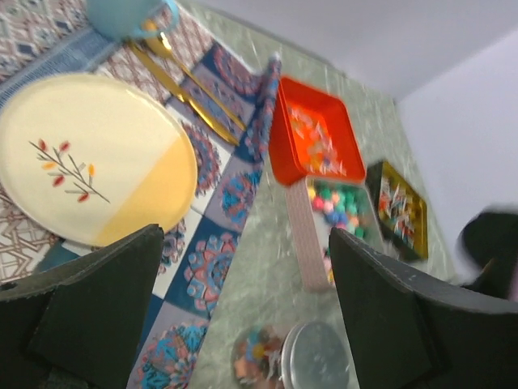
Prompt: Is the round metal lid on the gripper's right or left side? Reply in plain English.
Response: With the gripper as reference, the round metal lid sits to the right.

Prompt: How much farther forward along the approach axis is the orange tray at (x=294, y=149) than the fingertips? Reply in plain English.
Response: In the gripper's forward direction, the gap from the tips to the orange tray measures 29.4 centimetres.

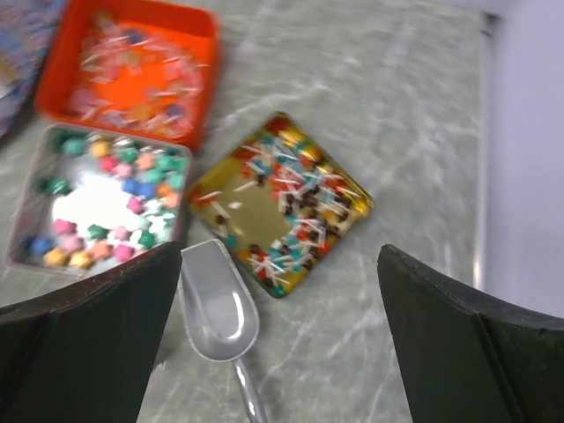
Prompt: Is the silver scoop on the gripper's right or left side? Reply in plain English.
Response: With the gripper as reference, the silver scoop sits to the left.

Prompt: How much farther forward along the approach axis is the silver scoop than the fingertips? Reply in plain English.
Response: In the gripper's forward direction, the gap from the tips to the silver scoop measures 10.6 centimetres.

